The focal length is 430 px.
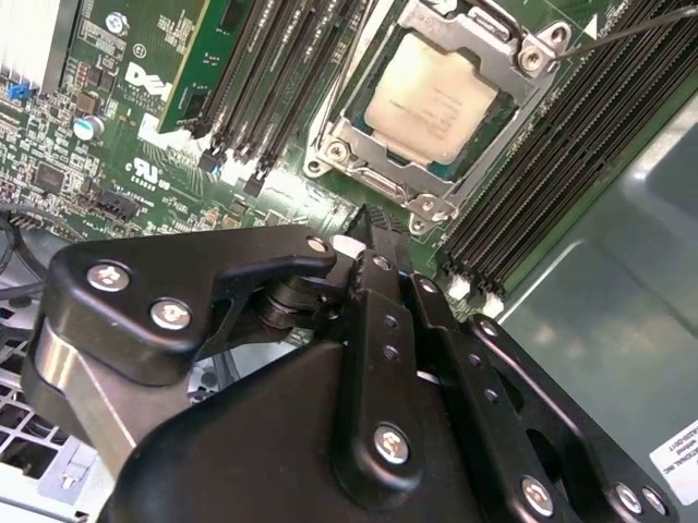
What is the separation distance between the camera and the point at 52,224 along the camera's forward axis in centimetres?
20.7

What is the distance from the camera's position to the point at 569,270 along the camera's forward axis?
0.643 ft

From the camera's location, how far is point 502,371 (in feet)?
0.36

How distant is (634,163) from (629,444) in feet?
0.39

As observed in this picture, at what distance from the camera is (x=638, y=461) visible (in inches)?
5.16

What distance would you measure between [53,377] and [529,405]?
3.87 inches

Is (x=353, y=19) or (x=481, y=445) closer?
(x=481, y=445)

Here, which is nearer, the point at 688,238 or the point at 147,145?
the point at 688,238

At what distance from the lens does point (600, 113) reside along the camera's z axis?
17.8cm

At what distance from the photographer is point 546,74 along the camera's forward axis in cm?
17.0

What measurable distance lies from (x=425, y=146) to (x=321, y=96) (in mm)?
47

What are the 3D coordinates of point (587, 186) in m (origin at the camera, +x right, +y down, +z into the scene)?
(0.108, -0.033, 0.193)

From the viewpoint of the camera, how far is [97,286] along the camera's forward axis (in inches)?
2.59

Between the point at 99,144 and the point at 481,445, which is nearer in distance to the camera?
the point at 481,445

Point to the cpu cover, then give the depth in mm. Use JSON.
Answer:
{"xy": [346, 140], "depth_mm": 179}

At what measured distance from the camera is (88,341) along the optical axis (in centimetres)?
6.5

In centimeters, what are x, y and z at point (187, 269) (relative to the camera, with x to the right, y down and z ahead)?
(-2.9, 0.2, 8.0)
